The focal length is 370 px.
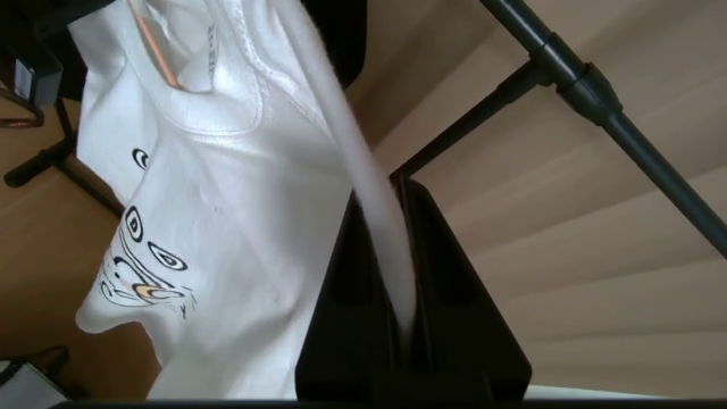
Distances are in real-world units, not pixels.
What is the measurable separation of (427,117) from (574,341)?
2.473ft

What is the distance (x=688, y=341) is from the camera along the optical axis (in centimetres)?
76.8

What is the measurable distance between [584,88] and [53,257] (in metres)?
1.327

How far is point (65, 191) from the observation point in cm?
111.4

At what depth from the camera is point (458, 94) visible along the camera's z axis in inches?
25.80

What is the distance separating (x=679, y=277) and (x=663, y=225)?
13.9cm

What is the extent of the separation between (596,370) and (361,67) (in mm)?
1046

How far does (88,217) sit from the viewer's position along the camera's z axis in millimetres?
1120

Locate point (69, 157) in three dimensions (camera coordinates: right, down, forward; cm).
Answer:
(-92.1, -14.7, 113.8)

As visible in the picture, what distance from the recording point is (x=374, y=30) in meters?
0.653

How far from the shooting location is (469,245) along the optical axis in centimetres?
93.7

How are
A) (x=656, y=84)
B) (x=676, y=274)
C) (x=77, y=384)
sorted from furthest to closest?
(x=77, y=384), (x=676, y=274), (x=656, y=84)

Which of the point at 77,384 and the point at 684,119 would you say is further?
the point at 77,384

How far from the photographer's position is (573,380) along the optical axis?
3.701 ft

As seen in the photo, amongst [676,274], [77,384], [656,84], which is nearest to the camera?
[656,84]

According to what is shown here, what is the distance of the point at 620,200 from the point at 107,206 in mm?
1373

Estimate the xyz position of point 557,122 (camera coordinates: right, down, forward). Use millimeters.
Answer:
(320, -134, 590)

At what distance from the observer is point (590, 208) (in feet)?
2.204

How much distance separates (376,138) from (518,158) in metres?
0.318

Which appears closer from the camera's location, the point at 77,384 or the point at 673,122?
the point at 673,122

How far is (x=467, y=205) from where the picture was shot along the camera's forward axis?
84.2 cm

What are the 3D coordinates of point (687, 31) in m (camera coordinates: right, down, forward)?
(0.364, -0.192, 0.400)

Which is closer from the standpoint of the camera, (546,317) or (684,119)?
(684,119)
